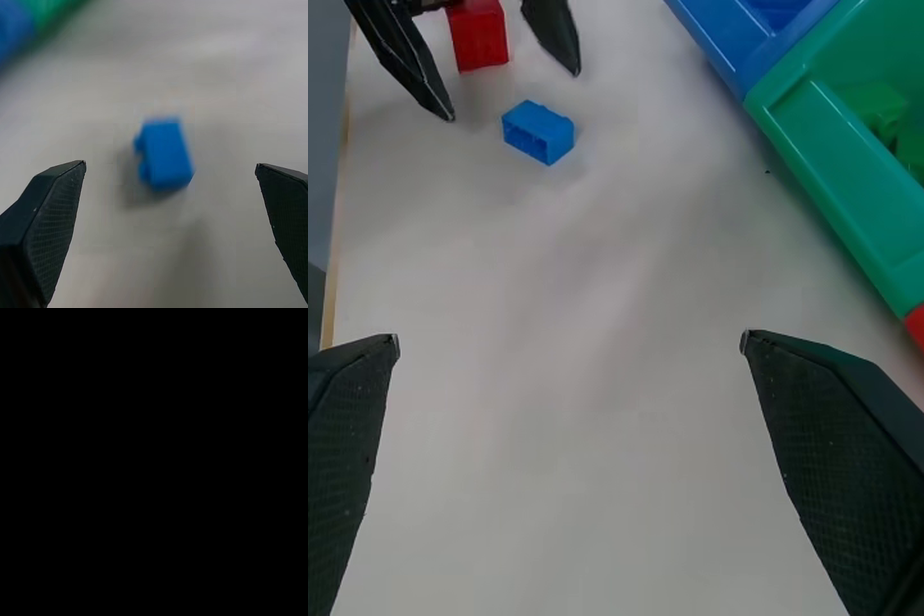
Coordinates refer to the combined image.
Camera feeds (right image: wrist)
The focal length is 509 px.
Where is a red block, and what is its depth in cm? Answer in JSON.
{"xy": [478, 32], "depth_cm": 28.9}
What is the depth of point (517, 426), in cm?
17.8
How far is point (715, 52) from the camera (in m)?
0.249
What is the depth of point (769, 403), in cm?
9.3
